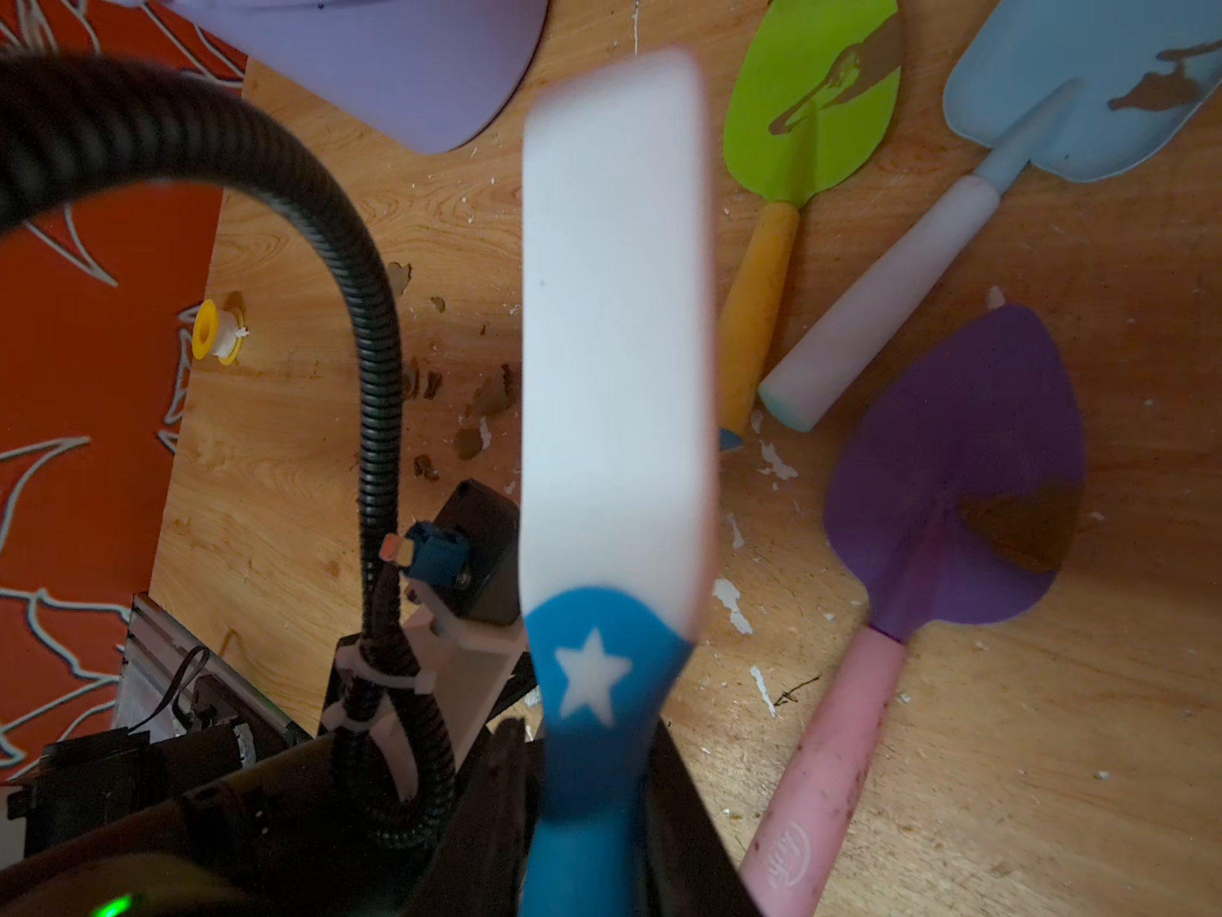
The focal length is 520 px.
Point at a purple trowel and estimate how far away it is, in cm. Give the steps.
Position in the image: (959, 473)
Edge pixels: (769, 804), (1054, 345)
Apparent size = √((1054 - 769)² + (804 - 345)²) = 540 px
True size ≈ 17.6 cm
Depth = focal length · true size / apparent size = 520 · 17.6 / 540 = 16.9 cm
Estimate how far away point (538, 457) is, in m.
0.069
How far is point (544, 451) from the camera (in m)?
0.068
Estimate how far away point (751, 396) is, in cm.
21.6
